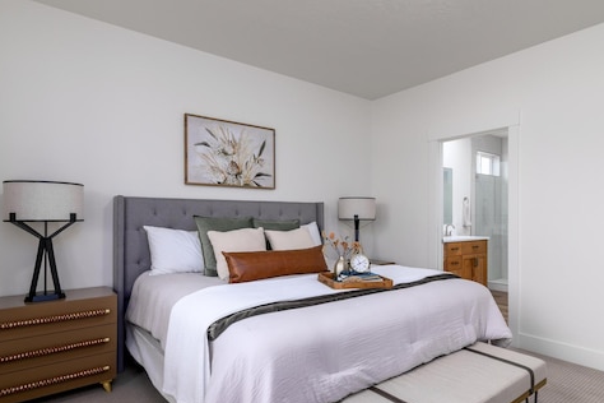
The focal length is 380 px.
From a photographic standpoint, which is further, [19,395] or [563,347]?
[563,347]

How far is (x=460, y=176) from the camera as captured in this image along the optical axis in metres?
5.82

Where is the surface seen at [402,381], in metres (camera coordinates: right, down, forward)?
(0.49, 0.87, 1.78)

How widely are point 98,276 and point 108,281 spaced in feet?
0.28

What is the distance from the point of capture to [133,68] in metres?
3.20

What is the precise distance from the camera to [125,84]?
317cm

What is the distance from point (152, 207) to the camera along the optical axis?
315cm

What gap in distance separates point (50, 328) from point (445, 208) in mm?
4953

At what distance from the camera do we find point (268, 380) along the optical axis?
1.45 metres

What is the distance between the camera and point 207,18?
2.95 m

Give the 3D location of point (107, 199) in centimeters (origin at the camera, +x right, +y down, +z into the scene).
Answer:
(-153, -1, 306)

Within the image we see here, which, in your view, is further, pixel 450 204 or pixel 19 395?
pixel 450 204

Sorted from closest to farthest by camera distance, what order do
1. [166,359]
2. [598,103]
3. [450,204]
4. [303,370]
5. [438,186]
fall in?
[303,370] < [166,359] < [598,103] < [438,186] < [450,204]

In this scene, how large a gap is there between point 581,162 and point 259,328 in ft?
9.61

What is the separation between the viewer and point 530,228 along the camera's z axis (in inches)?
129

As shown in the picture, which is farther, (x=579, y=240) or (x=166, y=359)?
(x=579, y=240)

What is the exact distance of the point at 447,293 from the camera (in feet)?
7.47

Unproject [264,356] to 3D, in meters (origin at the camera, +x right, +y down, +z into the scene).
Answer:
(-0.15, 0.61, 1.48)

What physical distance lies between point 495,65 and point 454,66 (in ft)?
1.23

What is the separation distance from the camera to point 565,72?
121 inches

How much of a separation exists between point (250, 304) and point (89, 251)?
177cm

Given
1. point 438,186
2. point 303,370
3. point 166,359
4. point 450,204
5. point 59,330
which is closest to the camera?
point 303,370

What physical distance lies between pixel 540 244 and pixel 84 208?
3773 millimetres
